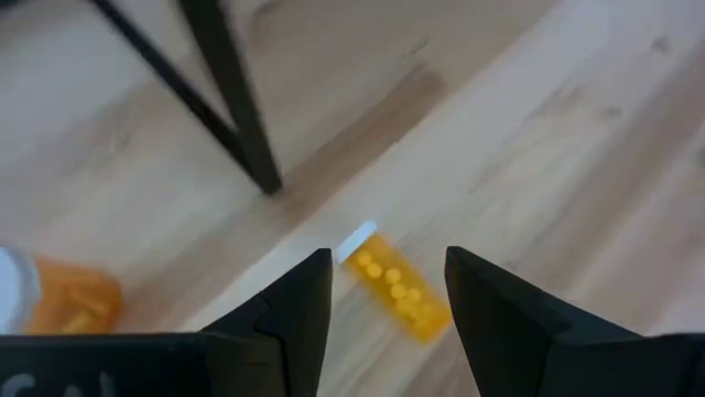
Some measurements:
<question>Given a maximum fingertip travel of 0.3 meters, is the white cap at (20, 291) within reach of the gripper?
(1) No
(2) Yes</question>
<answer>2</answer>
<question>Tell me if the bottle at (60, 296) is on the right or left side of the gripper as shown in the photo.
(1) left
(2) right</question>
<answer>1</answer>
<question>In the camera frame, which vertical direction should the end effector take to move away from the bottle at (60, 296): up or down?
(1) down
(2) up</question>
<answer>2</answer>
